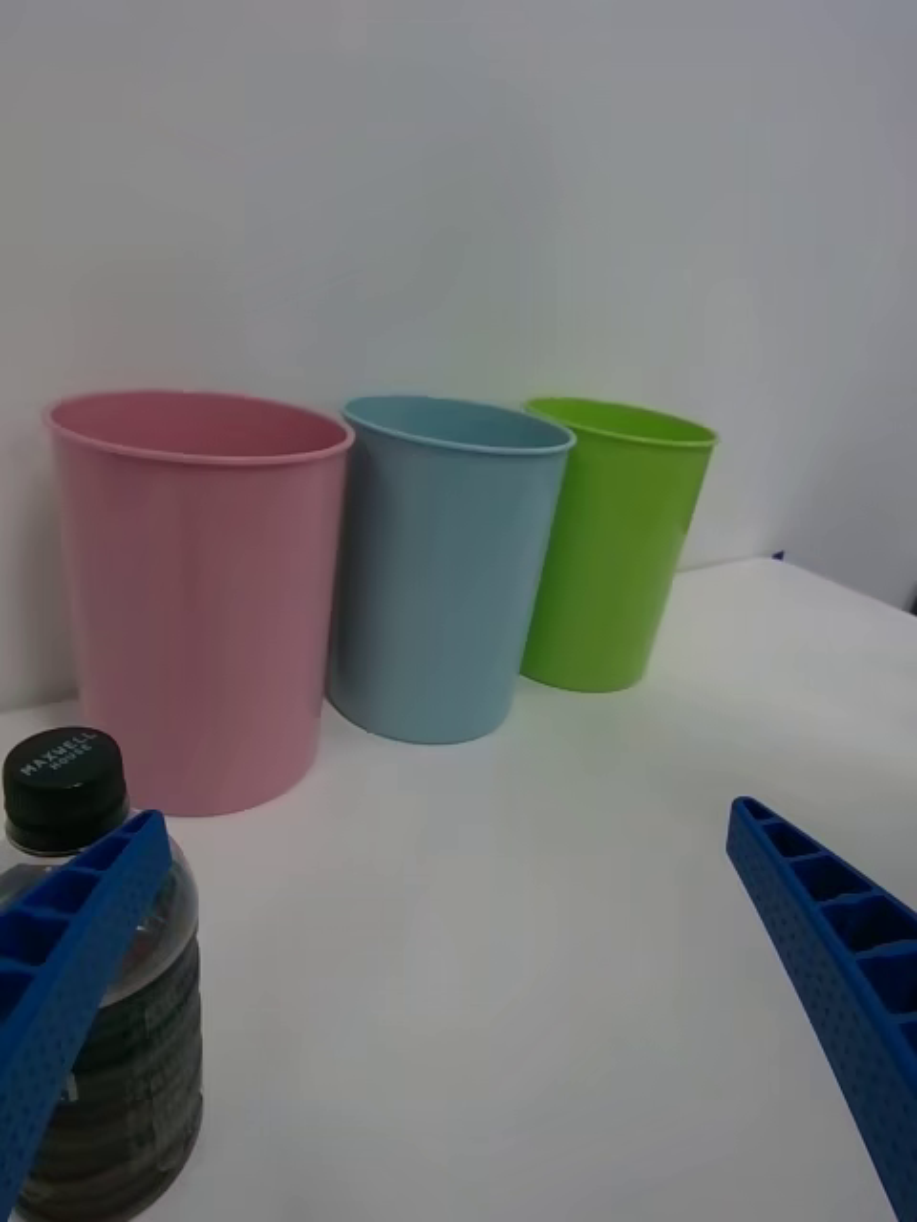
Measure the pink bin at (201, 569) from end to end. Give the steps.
Physical span ≈ 26.3 cm
Edge pixels: (200, 394), (200, 814)
Span in pixels = 814 − 394 = 420 px
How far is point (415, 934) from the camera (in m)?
0.388
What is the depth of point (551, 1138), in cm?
29.7
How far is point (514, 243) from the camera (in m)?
0.582
